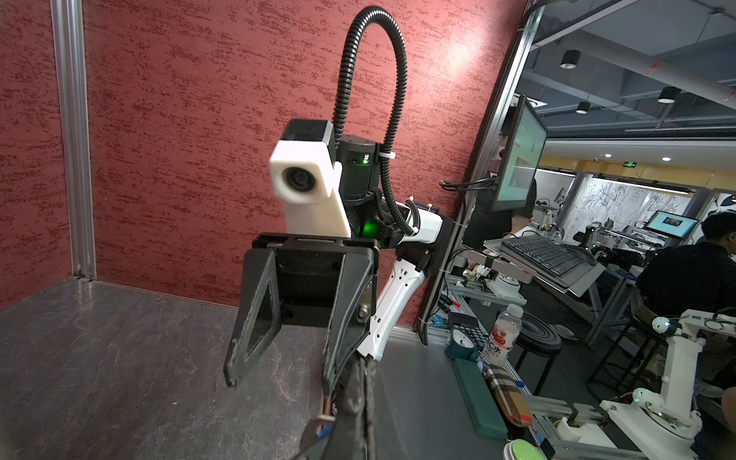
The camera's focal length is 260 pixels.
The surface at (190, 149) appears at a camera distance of 68 cm.
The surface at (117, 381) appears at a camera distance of 49 cm.
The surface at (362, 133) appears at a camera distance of 69 cm.
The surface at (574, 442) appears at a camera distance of 61 cm.
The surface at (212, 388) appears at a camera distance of 52 cm.
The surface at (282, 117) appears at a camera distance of 67 cm.
